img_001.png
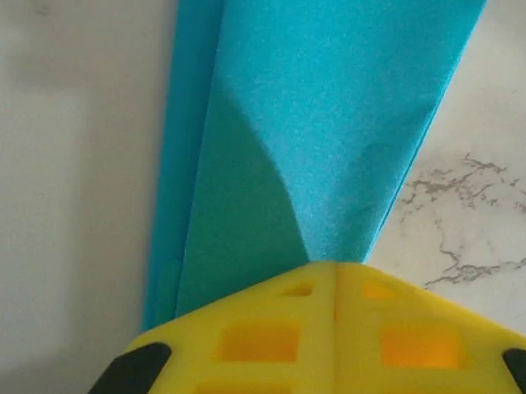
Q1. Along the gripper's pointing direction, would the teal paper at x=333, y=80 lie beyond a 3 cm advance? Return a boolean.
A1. false

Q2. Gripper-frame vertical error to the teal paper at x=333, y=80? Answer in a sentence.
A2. It's 3.6 cm up.

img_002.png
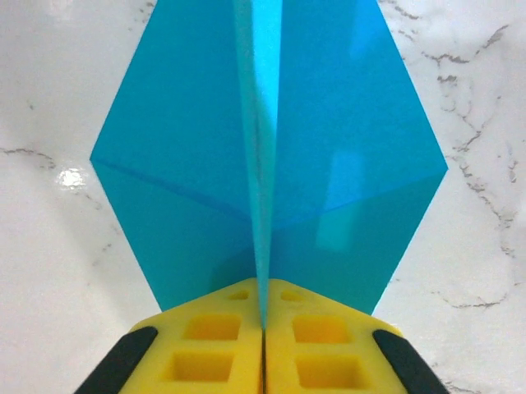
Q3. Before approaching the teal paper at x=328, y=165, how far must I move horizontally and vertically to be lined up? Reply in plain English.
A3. Needs 1.9 cm to the right and 3.2 cm up to point at the teal paper at x=328, y=165.

